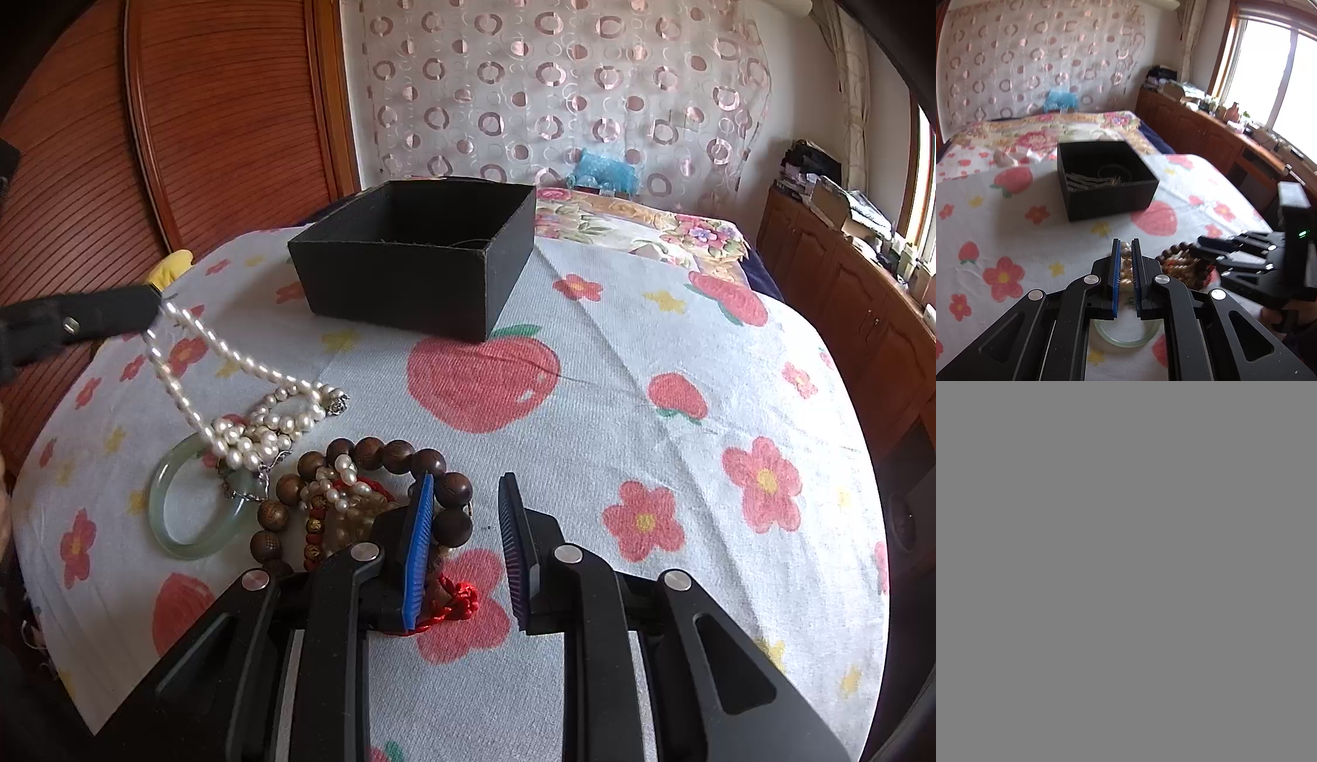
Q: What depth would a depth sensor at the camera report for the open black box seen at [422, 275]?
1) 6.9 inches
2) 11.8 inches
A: 1
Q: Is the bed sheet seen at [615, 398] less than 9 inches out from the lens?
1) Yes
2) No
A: 1
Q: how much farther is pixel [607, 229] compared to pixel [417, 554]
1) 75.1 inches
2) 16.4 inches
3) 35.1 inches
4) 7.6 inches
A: 3
